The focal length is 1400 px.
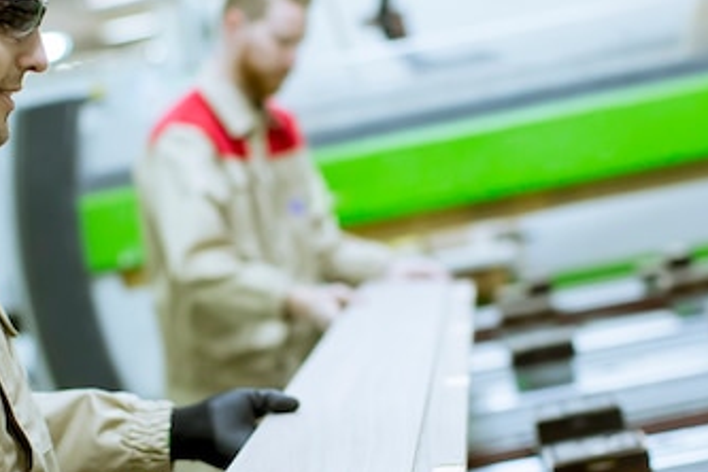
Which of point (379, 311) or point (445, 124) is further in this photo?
point (445, 124)

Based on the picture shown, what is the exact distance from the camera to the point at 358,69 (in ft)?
12.1

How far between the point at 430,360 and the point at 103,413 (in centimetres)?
57

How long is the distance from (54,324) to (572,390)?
64.3 inches

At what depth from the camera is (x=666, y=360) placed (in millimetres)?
2690

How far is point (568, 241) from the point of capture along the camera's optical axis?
4299 mm

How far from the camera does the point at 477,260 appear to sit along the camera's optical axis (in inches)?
151

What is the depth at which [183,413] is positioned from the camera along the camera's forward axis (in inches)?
70.9

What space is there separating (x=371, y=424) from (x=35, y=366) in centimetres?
255

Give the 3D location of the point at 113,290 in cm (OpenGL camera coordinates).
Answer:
(-64, -14, -370)

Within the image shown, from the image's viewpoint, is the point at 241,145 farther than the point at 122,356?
No

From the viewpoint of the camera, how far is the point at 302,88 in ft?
12.4

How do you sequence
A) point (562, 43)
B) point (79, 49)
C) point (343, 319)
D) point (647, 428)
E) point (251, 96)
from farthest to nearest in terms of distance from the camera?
point (79, 49) > point (562, 43) > point (251, 96) > point (343, 319) > point (647, 428)

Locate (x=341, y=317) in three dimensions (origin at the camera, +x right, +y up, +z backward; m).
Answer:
(-0.02, -0.16, -2.66)

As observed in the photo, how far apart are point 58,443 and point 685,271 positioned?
2.06 meters

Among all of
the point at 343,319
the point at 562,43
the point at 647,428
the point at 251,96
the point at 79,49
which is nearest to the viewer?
the point at 647,428

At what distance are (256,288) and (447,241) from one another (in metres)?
1.73

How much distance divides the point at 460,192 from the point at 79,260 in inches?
39.6

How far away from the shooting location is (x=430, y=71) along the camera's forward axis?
369 cm

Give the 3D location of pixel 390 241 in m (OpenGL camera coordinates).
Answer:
(0.10, -0.01, -3.90)

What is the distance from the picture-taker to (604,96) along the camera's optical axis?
11.9ft

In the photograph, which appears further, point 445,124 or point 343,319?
point 445,124

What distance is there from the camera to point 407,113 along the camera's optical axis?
3684mm
